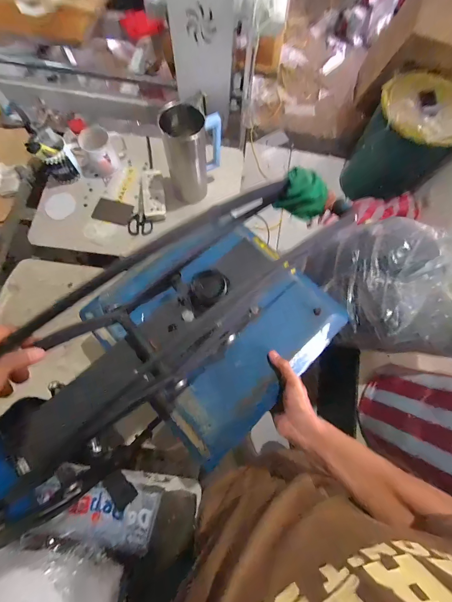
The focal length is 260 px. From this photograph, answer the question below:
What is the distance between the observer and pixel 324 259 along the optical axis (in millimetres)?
901

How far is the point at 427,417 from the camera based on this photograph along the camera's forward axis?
2.464 ft

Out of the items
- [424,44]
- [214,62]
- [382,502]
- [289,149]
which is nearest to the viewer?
[382,502]

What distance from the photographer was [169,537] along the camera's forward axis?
0.536 metres

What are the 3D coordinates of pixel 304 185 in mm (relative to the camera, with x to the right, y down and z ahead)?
(132, -194, 441)

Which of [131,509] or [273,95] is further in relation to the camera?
[273,95]

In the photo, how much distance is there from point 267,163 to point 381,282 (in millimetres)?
1388

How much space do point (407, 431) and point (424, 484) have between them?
545mm

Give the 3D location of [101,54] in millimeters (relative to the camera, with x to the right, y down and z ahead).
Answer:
(-590, -1172, 1242)

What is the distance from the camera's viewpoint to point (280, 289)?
1.604 feet

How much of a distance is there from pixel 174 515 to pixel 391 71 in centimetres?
199.2

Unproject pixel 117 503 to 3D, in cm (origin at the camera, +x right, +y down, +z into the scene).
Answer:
(-22.4, 41.9, 54.2)

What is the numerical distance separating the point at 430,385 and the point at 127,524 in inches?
35.11

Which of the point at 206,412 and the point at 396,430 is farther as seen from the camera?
the point at 396,430

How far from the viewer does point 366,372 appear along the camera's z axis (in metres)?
0.994

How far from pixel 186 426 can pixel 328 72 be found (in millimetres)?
2734

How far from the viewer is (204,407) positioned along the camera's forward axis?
0.437 metres

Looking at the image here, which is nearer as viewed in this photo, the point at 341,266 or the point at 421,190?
the point at 341,266

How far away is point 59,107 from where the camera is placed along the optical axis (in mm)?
1026

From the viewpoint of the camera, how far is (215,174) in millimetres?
765

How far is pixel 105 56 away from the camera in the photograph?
126.1 centimetres

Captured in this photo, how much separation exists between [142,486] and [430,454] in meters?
0.759

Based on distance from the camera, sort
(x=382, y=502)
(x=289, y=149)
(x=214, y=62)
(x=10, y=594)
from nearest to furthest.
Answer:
(x=382, y=502)
(x=10, y=594)
(x=214, y=62)
(x=289, y=149)
